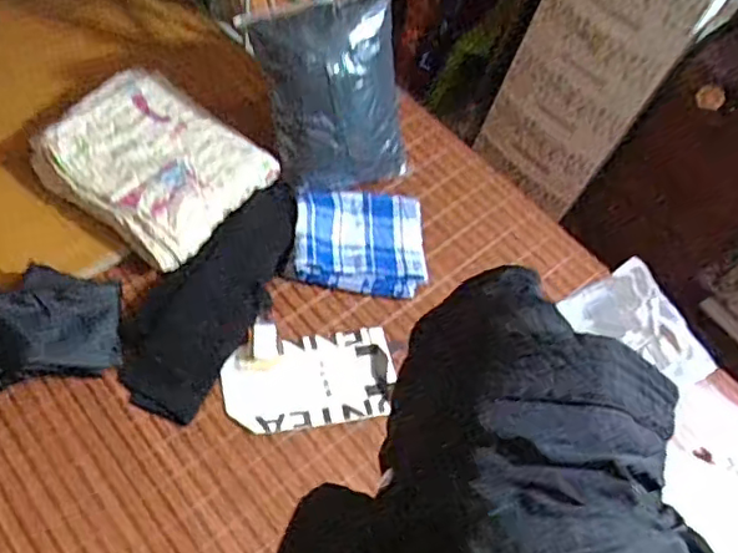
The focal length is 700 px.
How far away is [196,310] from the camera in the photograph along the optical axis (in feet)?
4.18

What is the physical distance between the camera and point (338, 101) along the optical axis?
1359 mm

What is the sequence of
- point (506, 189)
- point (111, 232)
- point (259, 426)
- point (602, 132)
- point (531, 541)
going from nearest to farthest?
point (531, 541), point (259, 426), point (111, 232), point (506, 189), point (602, 132)

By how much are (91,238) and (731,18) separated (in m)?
1.33

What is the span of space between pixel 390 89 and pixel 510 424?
4.027ft

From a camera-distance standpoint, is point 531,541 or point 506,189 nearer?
point 531,541

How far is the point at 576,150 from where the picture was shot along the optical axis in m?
1.80

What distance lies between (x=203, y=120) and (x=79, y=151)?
0.863 feet

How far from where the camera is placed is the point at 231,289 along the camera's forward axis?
4.273 feet

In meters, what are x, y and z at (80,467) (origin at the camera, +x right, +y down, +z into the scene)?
(-0.483, 0.321, 1.122)

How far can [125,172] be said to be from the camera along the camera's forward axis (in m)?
1.32

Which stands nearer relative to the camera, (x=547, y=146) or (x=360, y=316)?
(x=360, y=316)

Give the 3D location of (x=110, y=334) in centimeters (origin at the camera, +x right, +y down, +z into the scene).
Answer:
(-47.3, 10.6, 122.6)

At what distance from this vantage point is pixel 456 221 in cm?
151.8

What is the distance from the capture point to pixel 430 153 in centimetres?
156.5

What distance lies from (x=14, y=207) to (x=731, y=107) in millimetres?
1440

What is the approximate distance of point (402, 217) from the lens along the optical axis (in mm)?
1470

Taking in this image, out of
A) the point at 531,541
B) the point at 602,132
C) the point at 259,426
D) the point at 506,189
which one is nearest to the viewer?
the point at 531,541

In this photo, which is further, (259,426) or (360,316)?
(360,316)

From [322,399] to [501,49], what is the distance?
1.10m

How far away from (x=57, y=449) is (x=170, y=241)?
41.7 cm

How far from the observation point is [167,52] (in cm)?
164.1

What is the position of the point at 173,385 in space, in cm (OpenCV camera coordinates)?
(-34.8, 19.4, 121.1)
